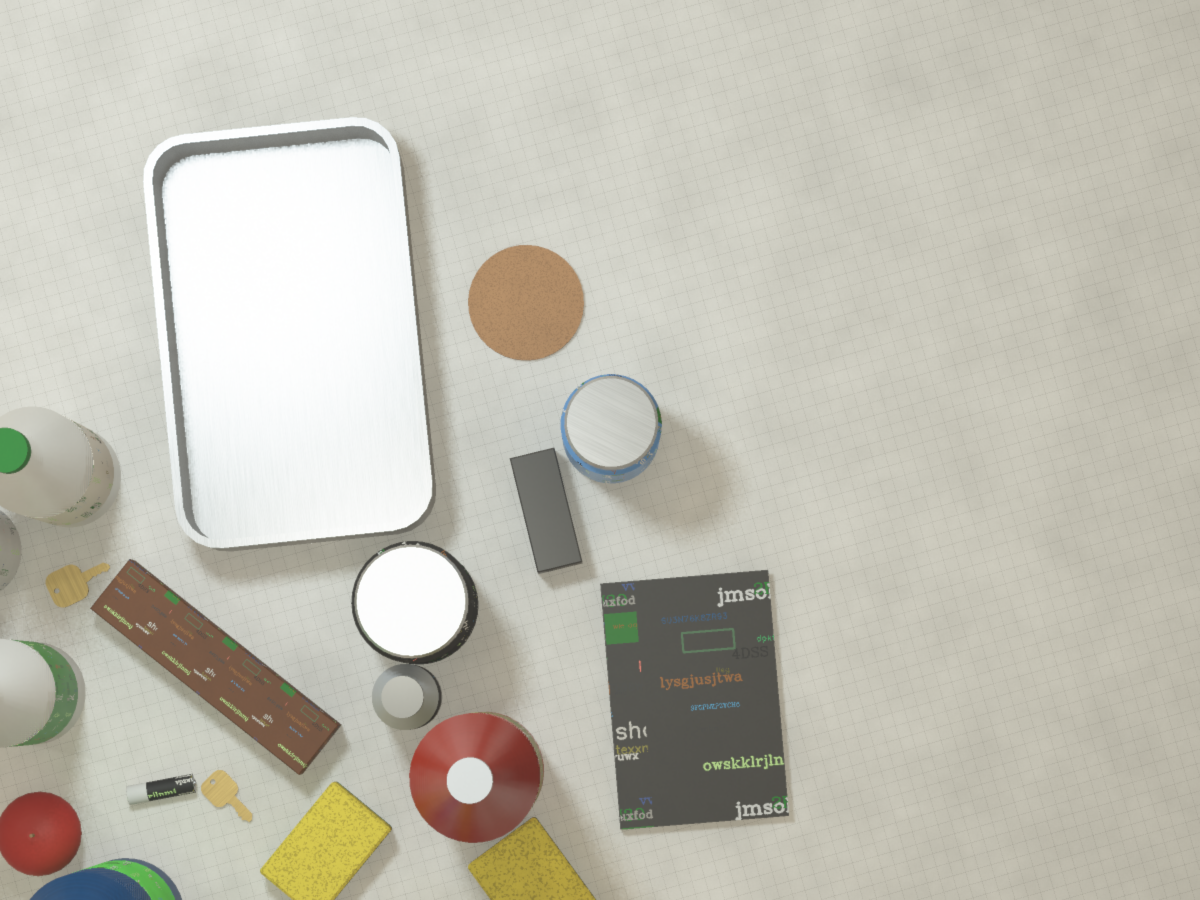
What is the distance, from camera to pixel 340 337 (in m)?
2.763

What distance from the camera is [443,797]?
2471 millimetres

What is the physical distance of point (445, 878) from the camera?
8.988 feet

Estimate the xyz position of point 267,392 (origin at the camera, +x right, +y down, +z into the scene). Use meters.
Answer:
(-0.248, -0.043, 2.761)

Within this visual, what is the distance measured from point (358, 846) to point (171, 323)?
41.0 centimetres

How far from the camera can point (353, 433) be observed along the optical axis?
2.758m

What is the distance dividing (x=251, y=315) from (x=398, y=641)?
0.980ft

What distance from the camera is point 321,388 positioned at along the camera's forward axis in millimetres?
2761

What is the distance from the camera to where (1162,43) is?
109.45 inches

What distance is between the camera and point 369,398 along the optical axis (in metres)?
2.760

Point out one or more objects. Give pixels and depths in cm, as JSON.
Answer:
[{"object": "bin", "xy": [289, 334], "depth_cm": 276.3}, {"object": "coaster", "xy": [525, 302], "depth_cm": 276.4}]

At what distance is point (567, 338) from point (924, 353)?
26.7cm

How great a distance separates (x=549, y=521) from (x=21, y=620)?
401mm

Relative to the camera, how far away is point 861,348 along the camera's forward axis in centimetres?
276.5

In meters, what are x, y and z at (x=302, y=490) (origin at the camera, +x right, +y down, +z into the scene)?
(-0.222, 0.030, 2.756)
